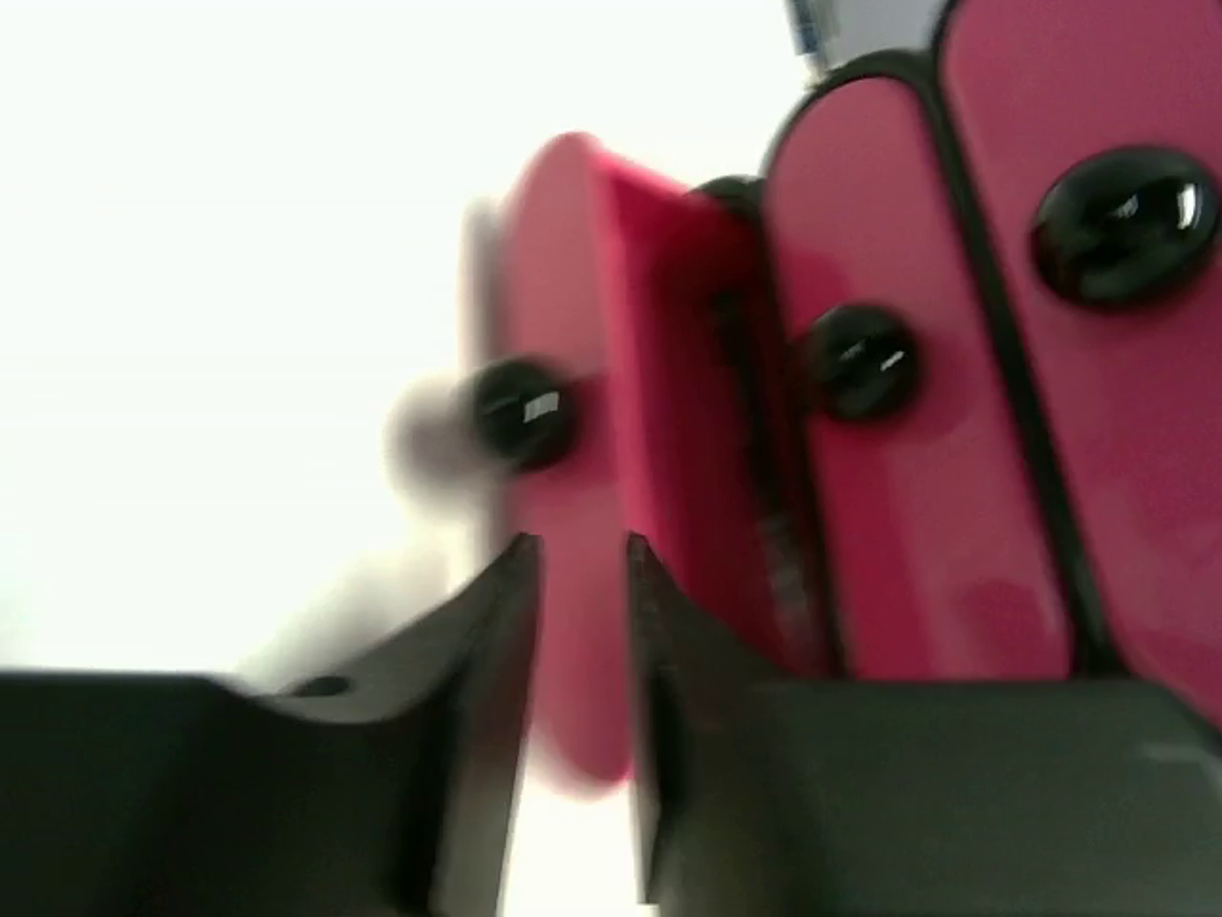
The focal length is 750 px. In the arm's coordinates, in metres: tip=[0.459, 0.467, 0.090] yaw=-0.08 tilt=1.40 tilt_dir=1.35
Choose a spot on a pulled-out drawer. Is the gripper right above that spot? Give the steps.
Pulled-out drawer: at (558, 268)
Where the gripper would land: (437, 619)
Gap right in the picture ≈ 0.007 m
Gap up in the picture ≈ 0.092 m
Picture right, in the arm's axes = (cos(yaw), sin(yaw)) = (cos(-0.08), sin(-0.08)) = (0.997, -0.080)
Picture up, in the arm's axes = (-sin(yaw), cos(yaw)) = (0.080, 0.997)
Move = gap right × picture right + gap up × picture up = 0.007 × (0.997, -0.080) + 0.092 × (0.080, 0.997) = (0.014, 0.091) m
Target = tip + move = (0.459, 0.467) + (0.014, 0.091) = (0.473, 0.558) m
Distance to move = √(0.014² + 0.091²) = 0.092 m
Lined up (within 0.02 m)? 0.092 ≥ 0.02, so no
